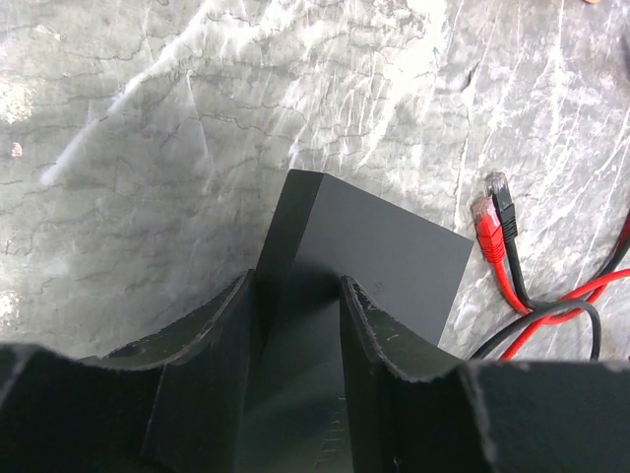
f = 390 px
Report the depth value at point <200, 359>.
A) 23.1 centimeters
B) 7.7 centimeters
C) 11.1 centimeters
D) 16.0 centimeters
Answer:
B
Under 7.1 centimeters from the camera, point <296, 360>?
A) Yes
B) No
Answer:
B
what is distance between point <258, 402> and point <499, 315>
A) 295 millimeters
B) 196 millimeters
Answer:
B
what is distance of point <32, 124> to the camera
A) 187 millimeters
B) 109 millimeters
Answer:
B
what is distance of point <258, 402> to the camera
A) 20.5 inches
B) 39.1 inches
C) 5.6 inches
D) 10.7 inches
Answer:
C
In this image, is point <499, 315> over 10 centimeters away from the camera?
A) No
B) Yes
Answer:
B
